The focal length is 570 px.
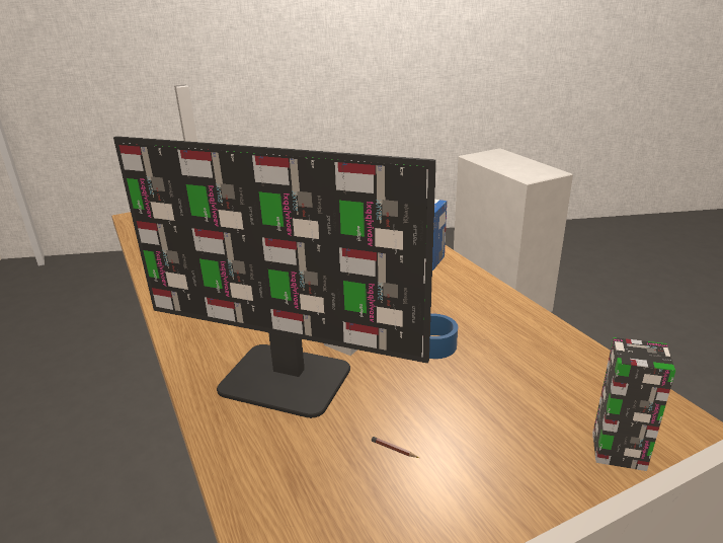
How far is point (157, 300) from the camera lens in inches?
44.08

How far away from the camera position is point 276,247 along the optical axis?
0.961 metres

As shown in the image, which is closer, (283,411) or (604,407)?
(604,407)

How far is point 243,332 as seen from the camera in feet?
4.108

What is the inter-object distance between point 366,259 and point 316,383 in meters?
0.296

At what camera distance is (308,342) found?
121.1 cm

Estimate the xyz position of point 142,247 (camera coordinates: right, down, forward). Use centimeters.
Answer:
(-41.1, -4.4, 107.1)

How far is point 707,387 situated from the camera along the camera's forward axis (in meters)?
2.306

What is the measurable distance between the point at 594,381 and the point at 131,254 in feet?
4.093

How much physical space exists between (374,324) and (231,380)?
12.61 inches

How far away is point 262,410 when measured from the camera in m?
1.025

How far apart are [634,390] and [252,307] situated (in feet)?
2.084

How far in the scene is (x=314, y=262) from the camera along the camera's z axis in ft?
3.110

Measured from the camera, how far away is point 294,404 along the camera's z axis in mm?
1022

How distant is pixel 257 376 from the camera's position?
43.22 inches

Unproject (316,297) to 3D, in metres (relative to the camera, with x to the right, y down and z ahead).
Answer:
(-0.078, 0.044, 0.979)

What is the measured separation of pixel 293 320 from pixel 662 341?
2.165 m

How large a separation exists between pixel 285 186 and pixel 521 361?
0.584 metres

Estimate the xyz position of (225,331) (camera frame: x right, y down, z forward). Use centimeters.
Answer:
(-30.0, 13.3, 125.8)

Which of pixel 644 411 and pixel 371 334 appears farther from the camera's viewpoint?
pixel 371 334

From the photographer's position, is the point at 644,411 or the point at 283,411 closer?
the point at 644,411
